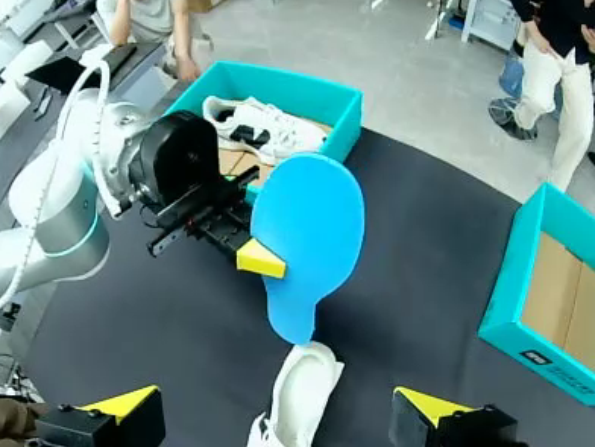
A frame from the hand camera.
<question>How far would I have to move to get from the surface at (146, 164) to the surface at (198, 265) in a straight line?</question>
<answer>16.2 inches.</answer>
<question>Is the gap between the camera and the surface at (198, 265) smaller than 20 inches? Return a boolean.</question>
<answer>False</answer>
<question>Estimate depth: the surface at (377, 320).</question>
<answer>21.1 inches.</answer>
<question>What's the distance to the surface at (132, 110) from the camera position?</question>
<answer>12.6 inches.</answer>
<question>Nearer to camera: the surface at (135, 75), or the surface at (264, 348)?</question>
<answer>The surface at (264, 348).</answer>
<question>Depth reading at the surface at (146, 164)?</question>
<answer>9.4 inches.</answer>
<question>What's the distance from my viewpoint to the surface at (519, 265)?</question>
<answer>17.9 inches.</answer>
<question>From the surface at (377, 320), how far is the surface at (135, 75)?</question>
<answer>48.3 inches.</answer>
